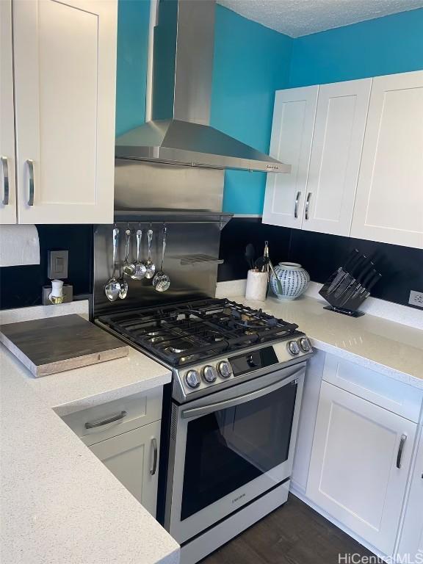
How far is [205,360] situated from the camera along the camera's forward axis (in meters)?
1.64

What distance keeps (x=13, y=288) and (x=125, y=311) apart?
1.72 feet

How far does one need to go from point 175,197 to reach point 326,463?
1517mm

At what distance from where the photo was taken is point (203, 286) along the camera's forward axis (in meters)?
2.45

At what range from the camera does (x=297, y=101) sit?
94.0 inches

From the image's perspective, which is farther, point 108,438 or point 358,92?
point 358,92

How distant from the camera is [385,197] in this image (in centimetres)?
204

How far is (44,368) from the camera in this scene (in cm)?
141

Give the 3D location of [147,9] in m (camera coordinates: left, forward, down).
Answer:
(0.29, 1.91, -1.22)

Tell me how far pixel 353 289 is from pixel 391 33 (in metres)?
1.34

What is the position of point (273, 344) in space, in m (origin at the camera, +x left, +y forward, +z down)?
(-0.27, 1.89, 0.27)

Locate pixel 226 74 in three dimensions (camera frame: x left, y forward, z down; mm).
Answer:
(-82, 2326, -1132)

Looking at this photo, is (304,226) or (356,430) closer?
(356,430)

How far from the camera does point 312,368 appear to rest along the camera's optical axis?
82.6 inches

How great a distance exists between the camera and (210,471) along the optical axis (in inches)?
69.1

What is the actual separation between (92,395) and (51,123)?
2.94ft

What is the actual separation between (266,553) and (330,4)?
259 centimetres

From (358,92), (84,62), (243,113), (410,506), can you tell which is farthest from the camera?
(243,113)

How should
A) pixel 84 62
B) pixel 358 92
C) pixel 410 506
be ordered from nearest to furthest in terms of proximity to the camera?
1. pixel 84 62
2. pixel 410 506
3. pixel 358 92

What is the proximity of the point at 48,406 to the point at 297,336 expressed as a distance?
45.5 inches

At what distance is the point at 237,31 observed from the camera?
231 centimetres

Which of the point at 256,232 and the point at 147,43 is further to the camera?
the point at 256,232

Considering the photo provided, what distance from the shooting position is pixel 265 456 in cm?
201
